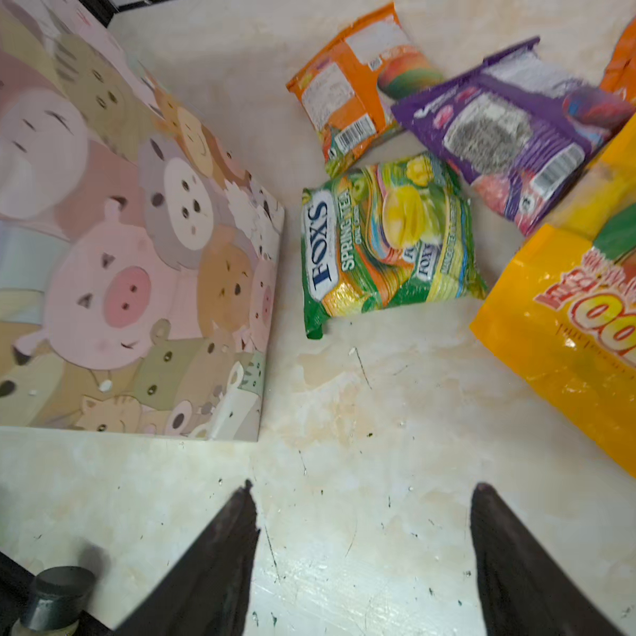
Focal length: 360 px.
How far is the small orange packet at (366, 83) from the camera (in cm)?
31.8
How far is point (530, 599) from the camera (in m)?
0.062
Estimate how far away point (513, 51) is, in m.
0.299
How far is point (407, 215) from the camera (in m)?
0.270
